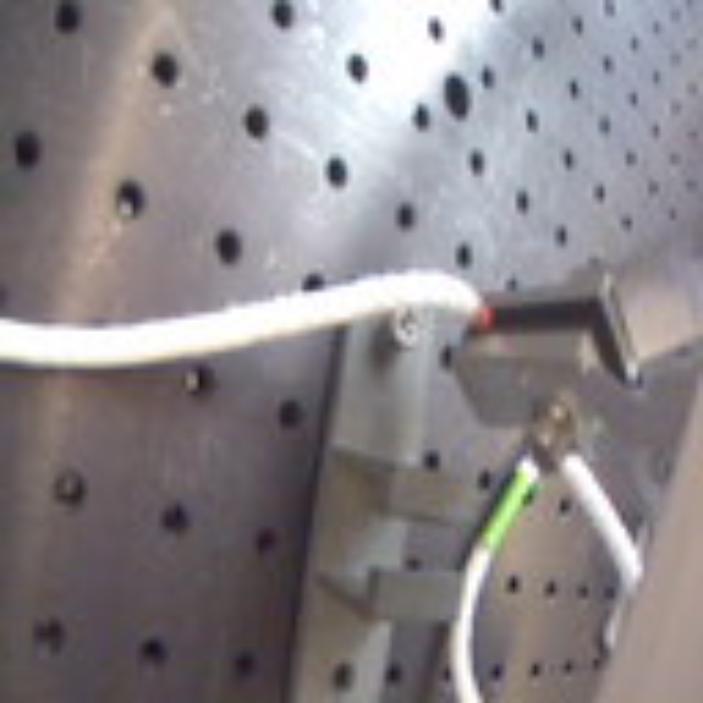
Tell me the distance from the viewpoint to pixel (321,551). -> Its depth is about 143 mm.
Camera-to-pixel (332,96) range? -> I'd estimate 147 mm.
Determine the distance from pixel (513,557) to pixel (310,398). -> That's roughly 94 mm.
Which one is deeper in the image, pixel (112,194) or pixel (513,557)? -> Farther: pixel (513,557)
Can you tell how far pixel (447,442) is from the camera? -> Maybe 173 mm.
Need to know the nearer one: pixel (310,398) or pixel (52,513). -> It looks like pixel (52,513) is nearer.
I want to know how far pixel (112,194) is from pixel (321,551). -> Around 82 mm, point to point.
